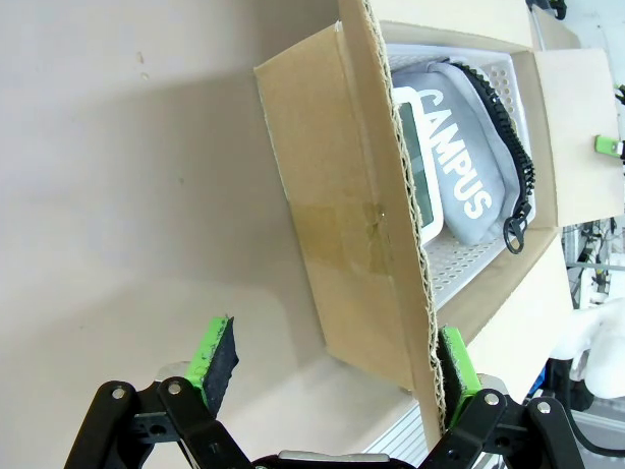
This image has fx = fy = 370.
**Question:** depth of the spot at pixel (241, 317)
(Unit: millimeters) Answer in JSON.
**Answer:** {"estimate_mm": 278}

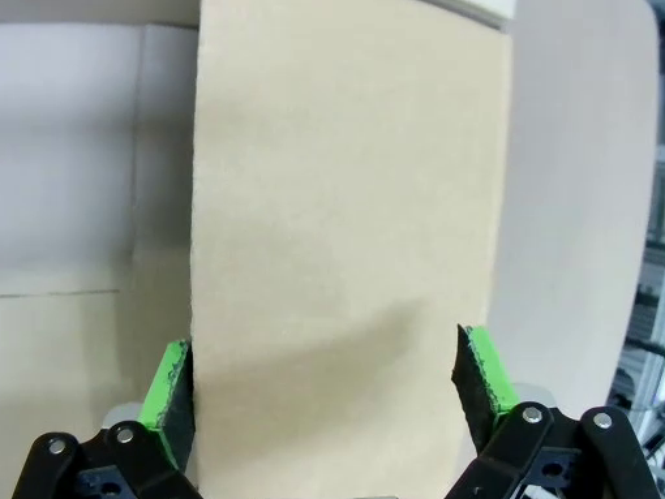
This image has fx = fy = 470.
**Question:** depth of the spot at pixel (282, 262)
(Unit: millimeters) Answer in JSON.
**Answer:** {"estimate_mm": 140}

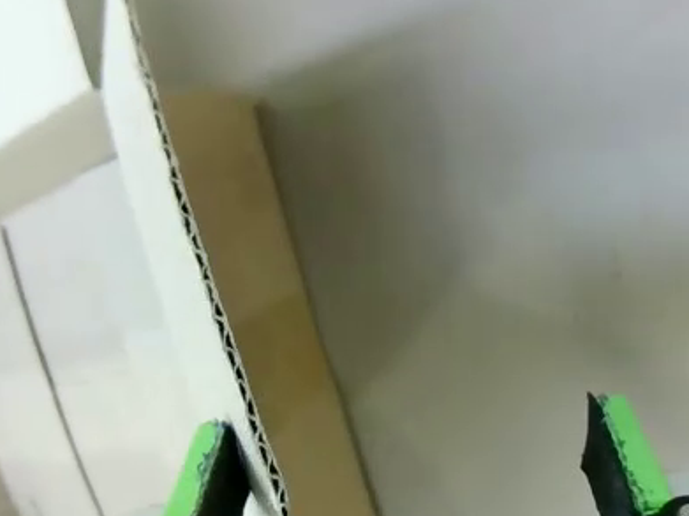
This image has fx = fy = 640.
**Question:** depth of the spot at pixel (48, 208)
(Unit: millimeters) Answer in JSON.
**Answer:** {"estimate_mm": 388}

